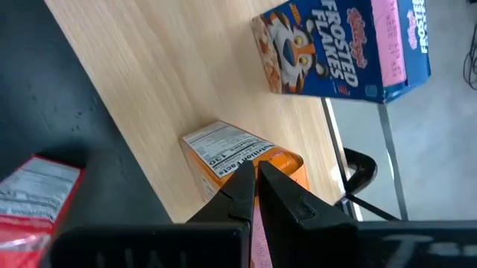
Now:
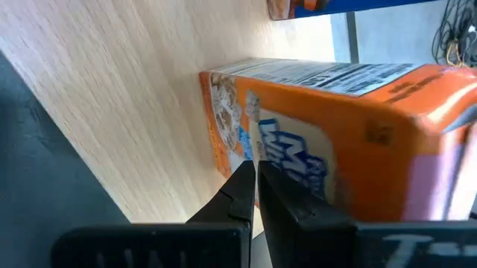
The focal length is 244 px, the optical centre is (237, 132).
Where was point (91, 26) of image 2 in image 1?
[163, 108]
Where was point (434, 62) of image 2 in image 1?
[469, 86]
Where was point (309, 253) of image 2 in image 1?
on the gripper
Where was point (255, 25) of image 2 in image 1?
[262, 96]
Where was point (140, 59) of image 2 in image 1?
[189, 124]
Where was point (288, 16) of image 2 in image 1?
[281, 93]
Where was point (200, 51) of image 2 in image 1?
[226, 116]
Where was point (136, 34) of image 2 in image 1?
[187, 110]
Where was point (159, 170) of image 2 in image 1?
[198, 194]
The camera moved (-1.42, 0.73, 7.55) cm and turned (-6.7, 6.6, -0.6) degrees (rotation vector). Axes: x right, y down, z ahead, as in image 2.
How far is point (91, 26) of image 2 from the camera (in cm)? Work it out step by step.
Match in image 1: (163, 108)
Lens distortion: small
With the camera's turn undone = (163, 108) rotated by (6.7, -6.6, 0.6) degrees = (130, 76)
Shift in y = 76 − 26 = 50 px
Pixels from centre = 76 − 132 = -56 px
Depth = (focal length × move down − pixels from centre × move ahead) ÷ shift = (244 × 0.73 − (-56) × 7.55) ÷ 50 = (178.12 − (-422.8)) ÷ 50 = 600.92 ÷ 50 = 12.0 cm
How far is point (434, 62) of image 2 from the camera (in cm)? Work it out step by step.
Match in image 1: (469, 86)
Lens distortion: small
With the camera's turn undone = (469, 86) rotated by (6.7, -6.6, 0.6) degrees = (426, 64)
Shift in x = 426 − 434 = -8 px, too small to triangulate
Depth ≈ 204.5 cm
